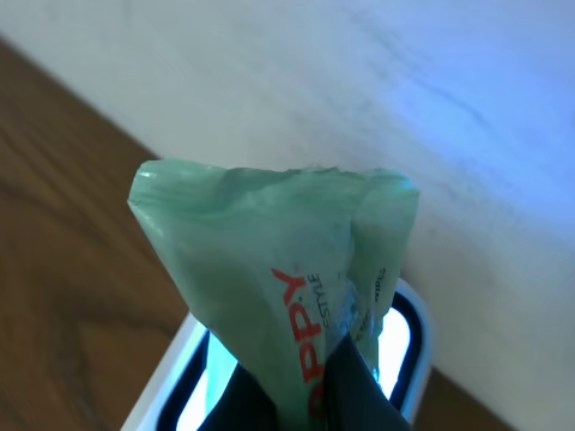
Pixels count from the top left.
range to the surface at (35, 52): 249 millimetres
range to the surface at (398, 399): 138 millimetres
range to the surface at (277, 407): 70 millimetres
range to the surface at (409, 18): 135 millimetres
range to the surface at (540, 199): 148 millimetres
